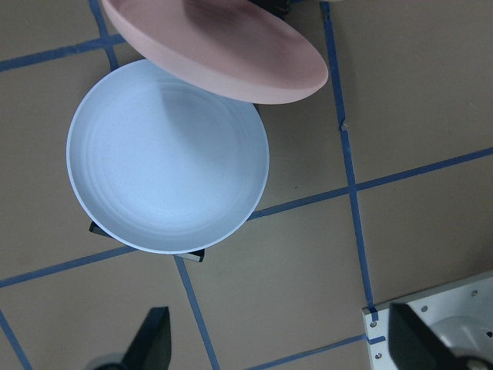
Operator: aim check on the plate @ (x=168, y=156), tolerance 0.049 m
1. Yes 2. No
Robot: 2
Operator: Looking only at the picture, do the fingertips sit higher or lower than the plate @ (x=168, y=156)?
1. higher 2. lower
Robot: 2
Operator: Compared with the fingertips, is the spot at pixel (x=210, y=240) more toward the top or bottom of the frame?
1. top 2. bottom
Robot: 1
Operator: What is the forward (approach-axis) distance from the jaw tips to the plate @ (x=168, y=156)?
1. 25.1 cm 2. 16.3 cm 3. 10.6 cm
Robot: 1
